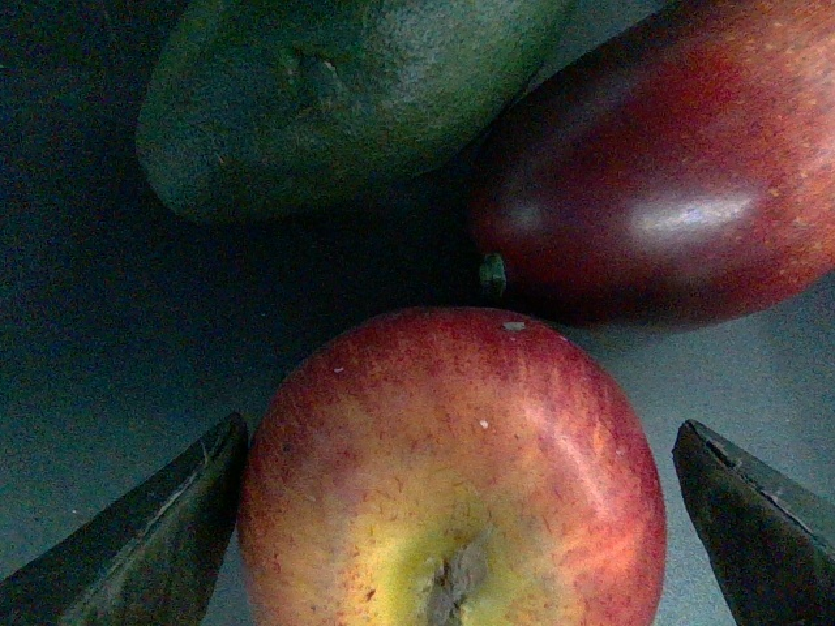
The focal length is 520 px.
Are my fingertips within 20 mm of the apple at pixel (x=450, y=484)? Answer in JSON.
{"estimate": false}
